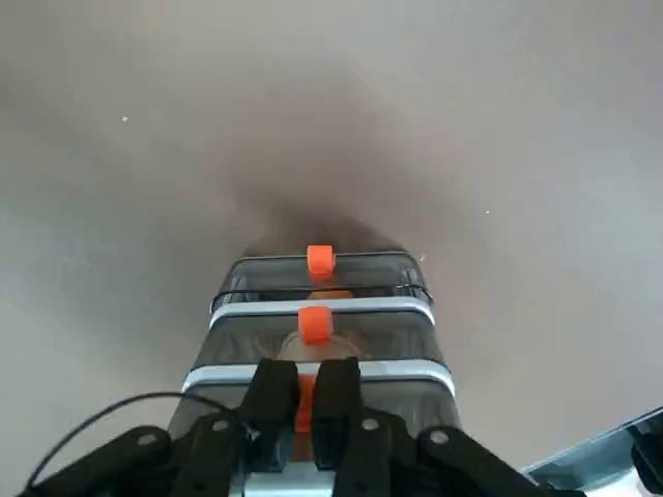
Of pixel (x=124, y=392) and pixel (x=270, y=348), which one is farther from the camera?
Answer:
Pixel (x=124, y=392).
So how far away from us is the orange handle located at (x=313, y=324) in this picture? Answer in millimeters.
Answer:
202 millimeters.
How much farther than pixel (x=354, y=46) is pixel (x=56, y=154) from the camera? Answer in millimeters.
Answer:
32 millimeters.
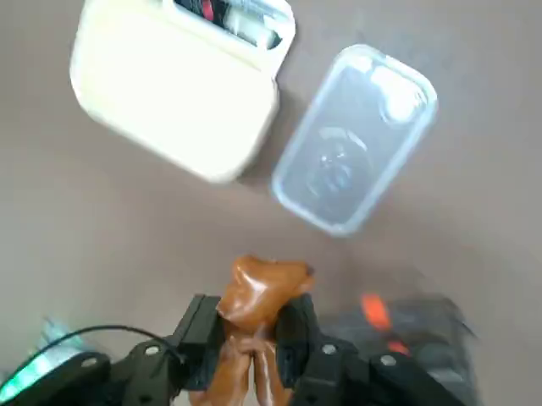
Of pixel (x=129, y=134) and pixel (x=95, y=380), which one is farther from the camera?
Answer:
Pixel (x=129, y=134).
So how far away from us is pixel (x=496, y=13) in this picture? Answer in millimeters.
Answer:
299 millimeters.
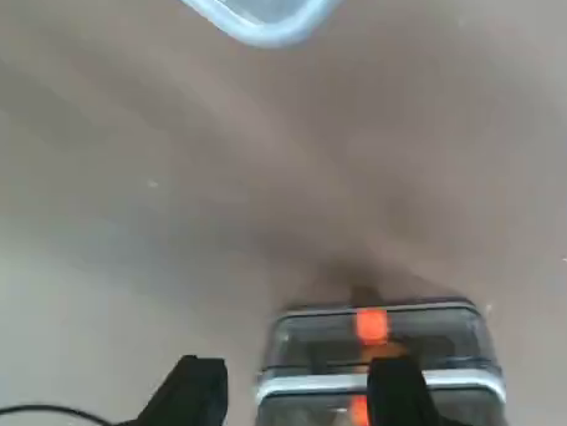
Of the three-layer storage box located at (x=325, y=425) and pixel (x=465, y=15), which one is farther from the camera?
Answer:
The three-layer storage box located at (x=325, y=425).
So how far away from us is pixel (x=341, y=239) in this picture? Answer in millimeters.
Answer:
265 millimeters.
